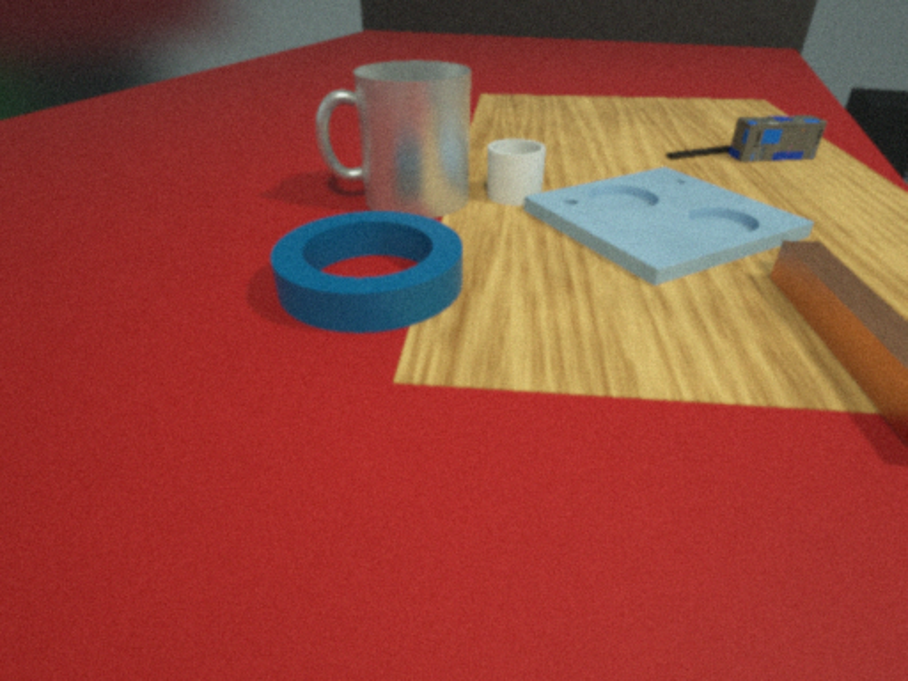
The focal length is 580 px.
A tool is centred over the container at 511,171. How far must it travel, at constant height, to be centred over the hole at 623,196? 8.7 cm
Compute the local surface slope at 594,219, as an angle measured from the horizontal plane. 0 deg
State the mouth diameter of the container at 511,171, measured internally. 3.9 cm
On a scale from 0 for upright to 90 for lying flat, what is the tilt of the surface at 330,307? 0 deg
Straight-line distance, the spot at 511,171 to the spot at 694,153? 22.7 cm
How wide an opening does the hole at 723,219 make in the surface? 4.6 cm
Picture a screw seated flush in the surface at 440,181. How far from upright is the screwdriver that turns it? 90 deg
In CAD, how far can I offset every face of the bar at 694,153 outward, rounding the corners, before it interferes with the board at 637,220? 6.1 cm
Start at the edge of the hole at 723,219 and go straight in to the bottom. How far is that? 0.8 cm
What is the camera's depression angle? 34 deg
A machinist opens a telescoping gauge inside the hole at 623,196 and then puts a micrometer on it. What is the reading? 5.2 cm
